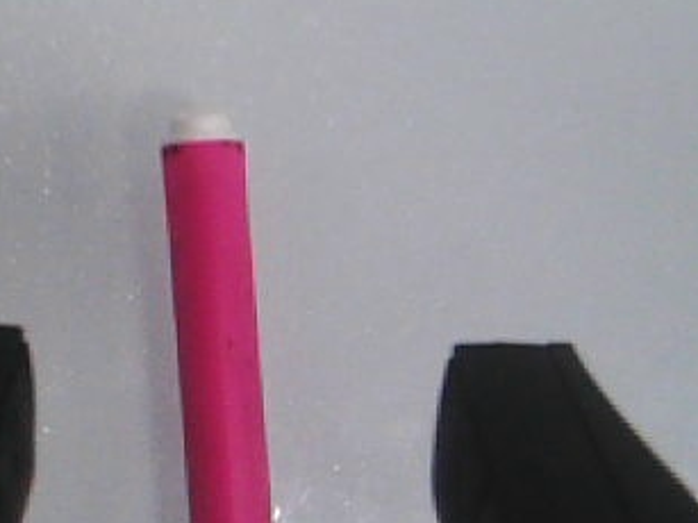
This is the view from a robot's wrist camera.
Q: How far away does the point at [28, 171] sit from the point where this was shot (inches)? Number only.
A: 8.2
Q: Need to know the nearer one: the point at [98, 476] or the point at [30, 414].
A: point at [30, 414]
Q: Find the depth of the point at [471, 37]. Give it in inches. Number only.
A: 8.8
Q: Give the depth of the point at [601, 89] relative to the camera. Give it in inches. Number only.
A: 9.0
